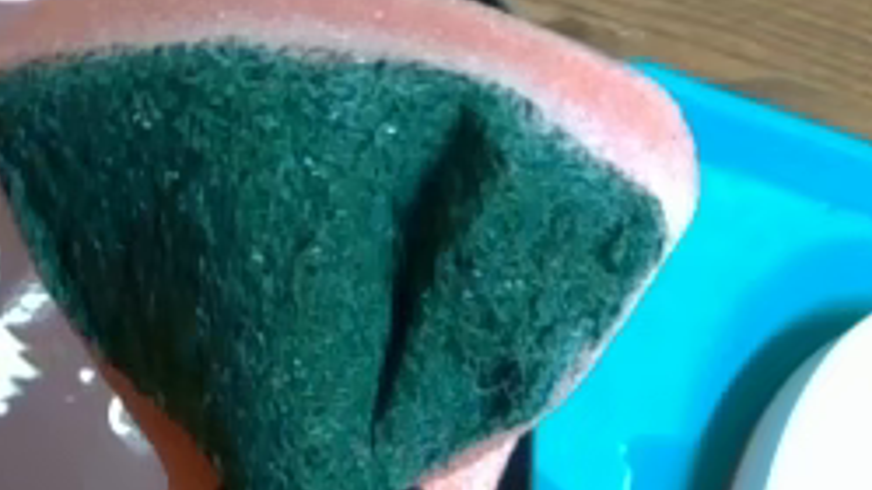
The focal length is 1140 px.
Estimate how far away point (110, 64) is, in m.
0.077
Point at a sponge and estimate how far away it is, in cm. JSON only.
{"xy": [351, 190], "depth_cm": 7.7}
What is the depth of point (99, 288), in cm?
8.2
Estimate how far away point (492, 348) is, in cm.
8.1
